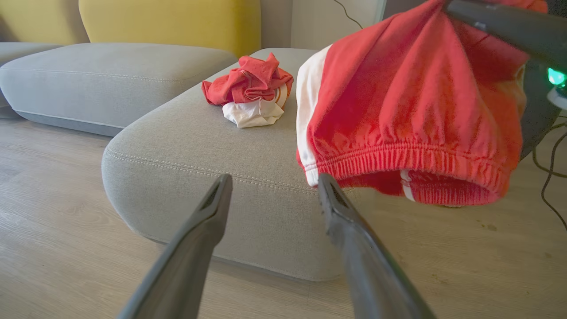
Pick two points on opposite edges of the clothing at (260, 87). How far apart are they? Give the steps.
Actual size ~ 15.2 cm
Endpoints: (223, 111), (286, 72)
Size in the image = sqrt((286 - 223)**2 + (111 - 72)**2) = 74 px
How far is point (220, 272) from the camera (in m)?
0.565
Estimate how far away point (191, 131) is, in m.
0.436
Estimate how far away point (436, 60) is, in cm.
13.6
